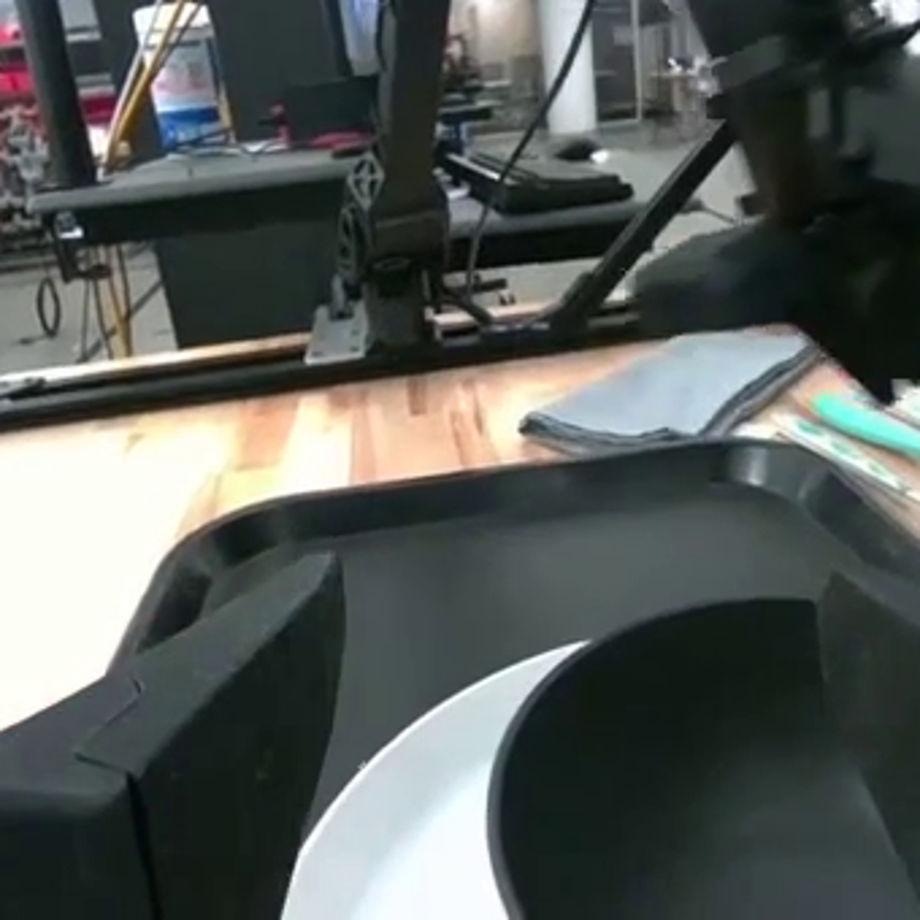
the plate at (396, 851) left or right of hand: left
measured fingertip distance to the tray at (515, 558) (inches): 13.7
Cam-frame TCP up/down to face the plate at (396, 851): down
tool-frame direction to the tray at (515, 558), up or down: down
